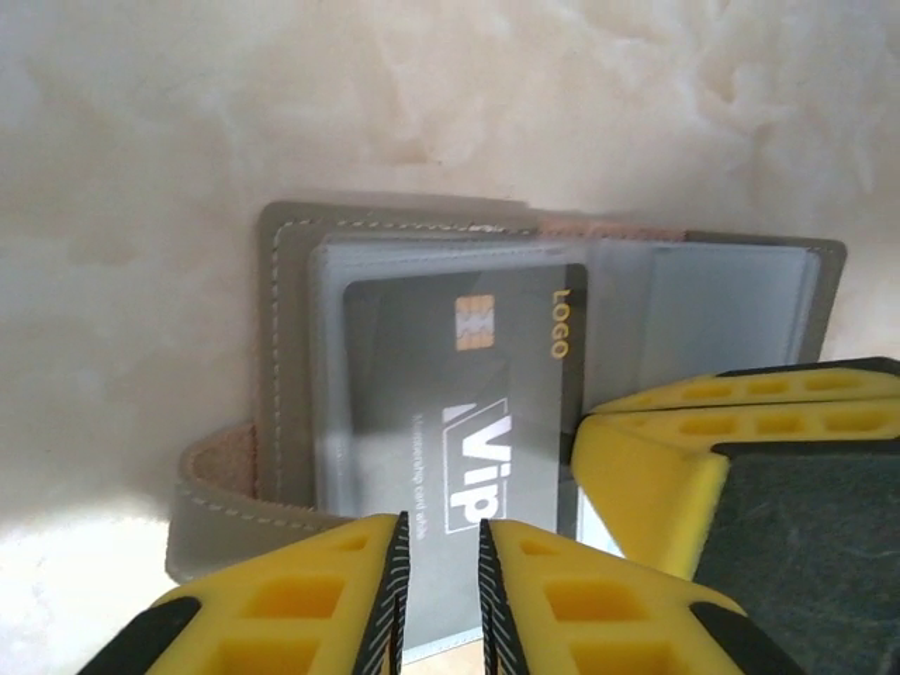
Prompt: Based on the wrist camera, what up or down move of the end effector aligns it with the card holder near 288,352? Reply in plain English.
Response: It's 2.4 centimetres up.

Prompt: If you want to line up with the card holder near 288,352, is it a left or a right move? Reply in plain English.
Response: Left, judging by the image.

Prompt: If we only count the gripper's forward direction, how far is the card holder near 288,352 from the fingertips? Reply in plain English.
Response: That'd be 2.4 centimetres.

